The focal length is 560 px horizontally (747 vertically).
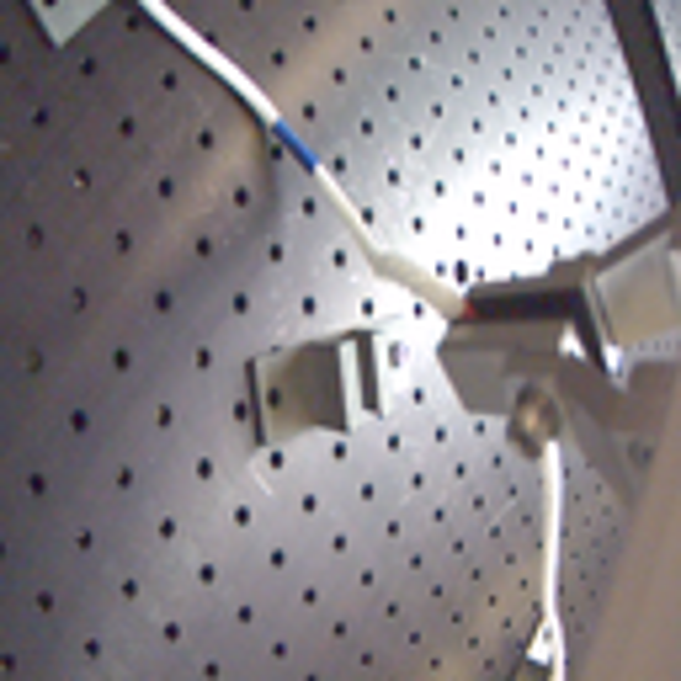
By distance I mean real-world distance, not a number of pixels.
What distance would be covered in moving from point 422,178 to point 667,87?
25.62 inches

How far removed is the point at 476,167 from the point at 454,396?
103mm

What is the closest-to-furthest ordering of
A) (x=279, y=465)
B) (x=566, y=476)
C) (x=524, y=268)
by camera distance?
(x=279, y=465)
(x=524, y=268)
(x=566, y=476)

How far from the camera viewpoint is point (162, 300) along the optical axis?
22.8 cm

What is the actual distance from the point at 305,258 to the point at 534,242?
0.599 ft

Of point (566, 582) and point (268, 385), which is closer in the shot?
point (268, 385)

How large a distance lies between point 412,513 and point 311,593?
0.216 feet

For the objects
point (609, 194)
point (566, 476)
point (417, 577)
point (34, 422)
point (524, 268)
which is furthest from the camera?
point (609, 194)

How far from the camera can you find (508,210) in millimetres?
342

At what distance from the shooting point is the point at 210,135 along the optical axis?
22.6cm

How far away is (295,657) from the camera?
0.251 meters

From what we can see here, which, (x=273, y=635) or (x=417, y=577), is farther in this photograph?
(x=417, y=577)

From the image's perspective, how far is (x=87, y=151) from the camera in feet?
0.631

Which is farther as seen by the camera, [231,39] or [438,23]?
[438,23]

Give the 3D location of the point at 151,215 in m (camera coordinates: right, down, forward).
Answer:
(-0.076, -0.038, 0.209)

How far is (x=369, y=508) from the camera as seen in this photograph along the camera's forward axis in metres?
0.276

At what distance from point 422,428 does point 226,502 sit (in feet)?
0.379

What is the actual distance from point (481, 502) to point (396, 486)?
0.074m

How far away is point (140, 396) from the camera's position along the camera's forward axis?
0.208 m

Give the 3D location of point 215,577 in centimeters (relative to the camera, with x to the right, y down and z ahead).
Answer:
(-5.6, 7.5, 22.7)

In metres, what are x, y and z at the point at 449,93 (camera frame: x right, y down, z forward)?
(0.060, -0.109, 0.308)

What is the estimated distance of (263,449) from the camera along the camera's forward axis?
0.240 meters

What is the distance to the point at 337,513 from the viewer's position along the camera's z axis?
0.265m
